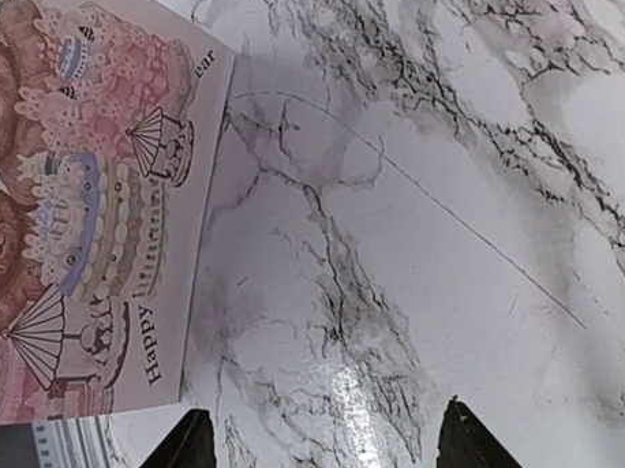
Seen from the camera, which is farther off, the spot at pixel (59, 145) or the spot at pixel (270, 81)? spot at pixel (270, 81)
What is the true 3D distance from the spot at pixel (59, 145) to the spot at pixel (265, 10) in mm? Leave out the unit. 150
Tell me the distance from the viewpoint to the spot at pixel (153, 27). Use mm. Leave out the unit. 213
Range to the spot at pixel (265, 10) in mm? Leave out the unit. 260
